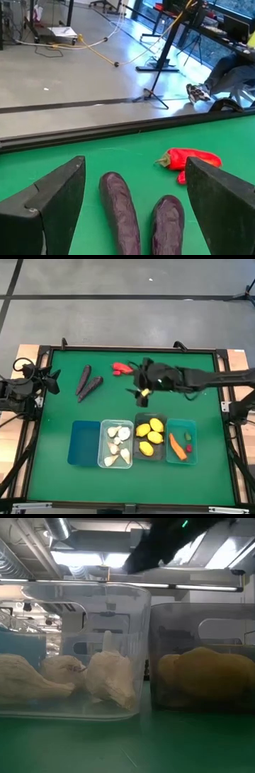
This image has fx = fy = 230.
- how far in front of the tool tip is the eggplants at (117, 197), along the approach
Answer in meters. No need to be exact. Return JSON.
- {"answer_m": 0.15}
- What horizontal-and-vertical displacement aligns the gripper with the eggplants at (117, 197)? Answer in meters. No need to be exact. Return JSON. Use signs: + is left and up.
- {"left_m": 0.00, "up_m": -0.13}
